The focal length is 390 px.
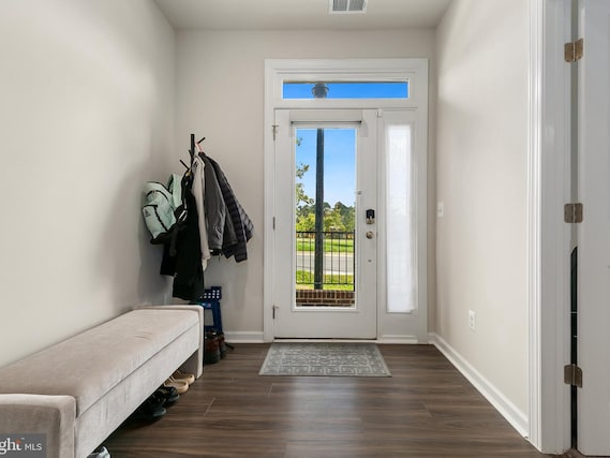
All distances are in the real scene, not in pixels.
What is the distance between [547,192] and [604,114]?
0.43m

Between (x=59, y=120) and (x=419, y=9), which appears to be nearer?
(x=59, y=120)

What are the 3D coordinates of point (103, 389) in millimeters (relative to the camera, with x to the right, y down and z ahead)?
(-749, 598, 1475)

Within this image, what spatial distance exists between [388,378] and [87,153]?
233cm

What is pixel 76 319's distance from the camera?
6.87 ft

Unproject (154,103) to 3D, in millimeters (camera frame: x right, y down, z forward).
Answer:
(-1178, -986, 3105)

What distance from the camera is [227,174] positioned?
3.52m

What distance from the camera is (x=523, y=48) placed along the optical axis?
76.4 inches

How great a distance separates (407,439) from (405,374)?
0.85 m

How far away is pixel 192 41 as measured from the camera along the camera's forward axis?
11.6 feet

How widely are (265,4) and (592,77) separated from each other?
2.38 m

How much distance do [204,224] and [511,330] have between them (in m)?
2.12

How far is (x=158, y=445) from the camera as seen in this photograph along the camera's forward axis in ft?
6.10

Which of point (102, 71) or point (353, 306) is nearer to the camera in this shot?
point (102, 71)

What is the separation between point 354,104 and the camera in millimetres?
3489

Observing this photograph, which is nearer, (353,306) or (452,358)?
(452,358)

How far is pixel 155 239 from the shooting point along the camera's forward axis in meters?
2.78

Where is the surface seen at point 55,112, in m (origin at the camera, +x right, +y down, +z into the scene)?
(-1.21, -0.57, 1.93)

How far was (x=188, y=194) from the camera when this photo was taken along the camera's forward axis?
2922 mm

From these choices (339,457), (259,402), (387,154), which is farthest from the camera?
(387,154)

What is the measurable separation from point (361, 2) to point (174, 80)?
1732mm

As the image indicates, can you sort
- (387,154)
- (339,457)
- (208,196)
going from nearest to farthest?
1. (339,457)
2. (208,196)
3. (387,154)

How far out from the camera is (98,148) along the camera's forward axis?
7.55 ft
